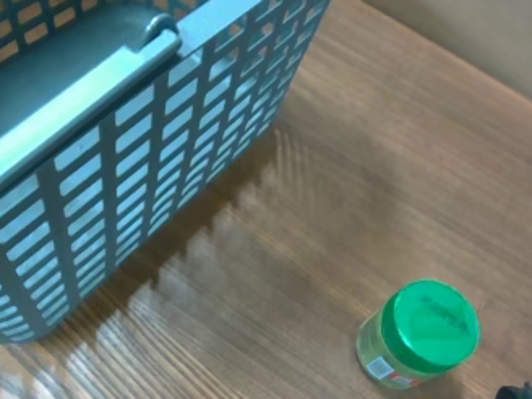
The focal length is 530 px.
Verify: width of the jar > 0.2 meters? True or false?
false

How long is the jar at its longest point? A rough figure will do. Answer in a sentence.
Judging from the image, the jar is about 0.10 meters long.

